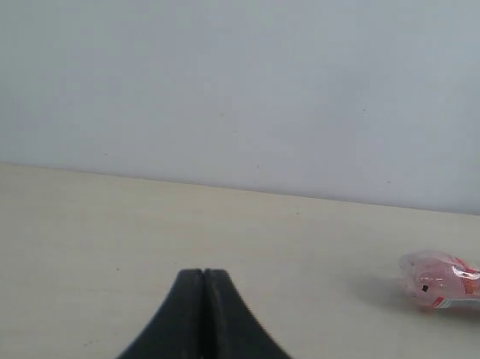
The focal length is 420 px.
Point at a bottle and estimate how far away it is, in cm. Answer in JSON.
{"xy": [440, 281], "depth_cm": 48.3}
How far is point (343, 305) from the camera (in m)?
0.486
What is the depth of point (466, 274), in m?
0.481
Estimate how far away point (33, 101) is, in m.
0.619
